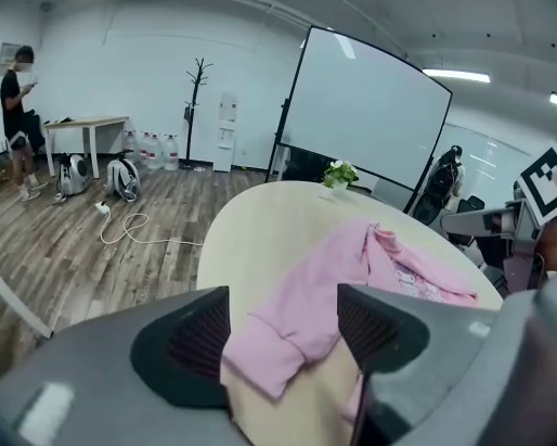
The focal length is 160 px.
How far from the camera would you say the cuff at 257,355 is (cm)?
Depth: 14.0 cm.
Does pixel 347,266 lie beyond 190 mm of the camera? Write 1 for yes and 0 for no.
1
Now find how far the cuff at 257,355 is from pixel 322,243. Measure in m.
Around 0.227 m.
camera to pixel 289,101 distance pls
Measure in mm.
Estimated at 921 mm.
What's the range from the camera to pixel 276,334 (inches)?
Maybe 6.5 in.
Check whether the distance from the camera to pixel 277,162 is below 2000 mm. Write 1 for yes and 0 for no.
0
